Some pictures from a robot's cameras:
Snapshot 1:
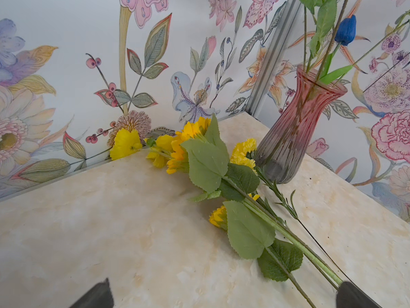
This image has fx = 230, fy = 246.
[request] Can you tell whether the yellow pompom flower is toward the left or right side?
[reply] left
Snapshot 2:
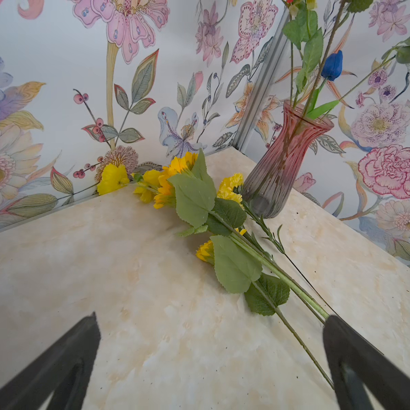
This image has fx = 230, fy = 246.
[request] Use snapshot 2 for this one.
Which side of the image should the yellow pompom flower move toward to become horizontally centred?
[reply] right
